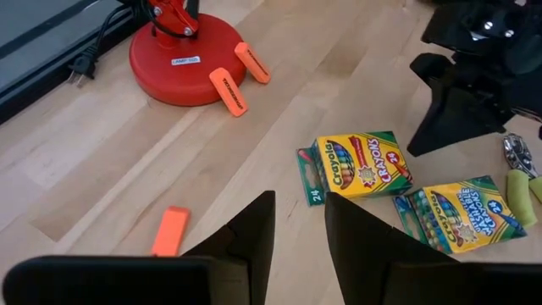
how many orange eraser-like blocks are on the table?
three orange blocks
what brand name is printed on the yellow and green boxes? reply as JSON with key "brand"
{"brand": "Crayola"}
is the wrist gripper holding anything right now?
No, its black fingers are open with nothing between them.
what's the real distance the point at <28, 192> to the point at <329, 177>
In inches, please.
11.9
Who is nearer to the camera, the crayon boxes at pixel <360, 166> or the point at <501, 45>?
point at <501, 45>
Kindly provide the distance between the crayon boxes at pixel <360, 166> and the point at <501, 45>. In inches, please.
6.2
